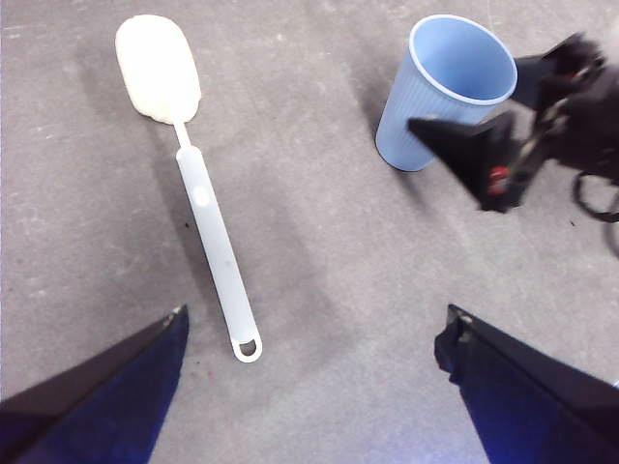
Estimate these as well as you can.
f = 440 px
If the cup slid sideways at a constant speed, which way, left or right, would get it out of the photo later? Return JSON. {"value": "left"}
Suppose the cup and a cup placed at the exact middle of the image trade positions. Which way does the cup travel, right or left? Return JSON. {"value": "right"}
